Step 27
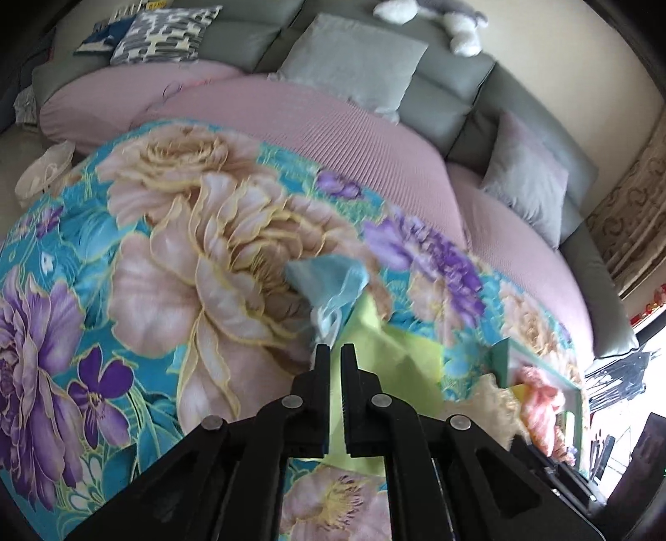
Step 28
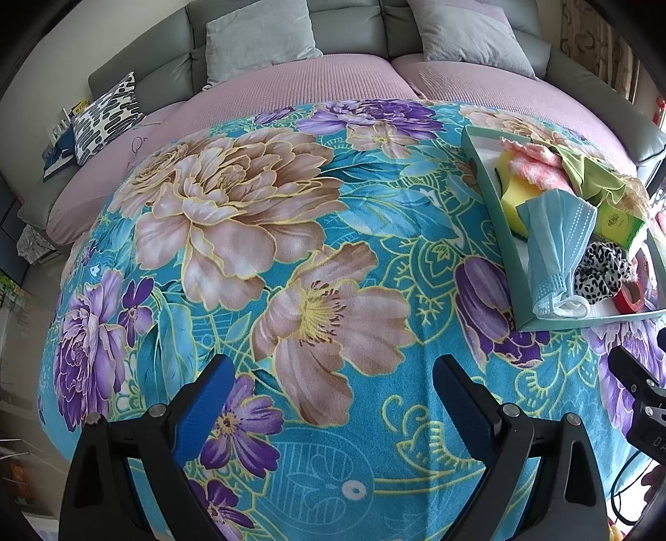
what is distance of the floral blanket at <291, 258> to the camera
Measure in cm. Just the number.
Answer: 20.7
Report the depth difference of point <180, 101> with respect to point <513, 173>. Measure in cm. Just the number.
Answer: 56.6
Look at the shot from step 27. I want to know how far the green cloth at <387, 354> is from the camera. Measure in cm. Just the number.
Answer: 17.9
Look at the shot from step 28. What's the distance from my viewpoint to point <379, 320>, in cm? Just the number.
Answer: 17.2
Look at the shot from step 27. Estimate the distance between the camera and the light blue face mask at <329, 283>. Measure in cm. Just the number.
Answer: 17.8
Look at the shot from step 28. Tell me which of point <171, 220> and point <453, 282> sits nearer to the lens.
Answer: point <453, 282>
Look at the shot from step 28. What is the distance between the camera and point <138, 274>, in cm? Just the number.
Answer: 22.5
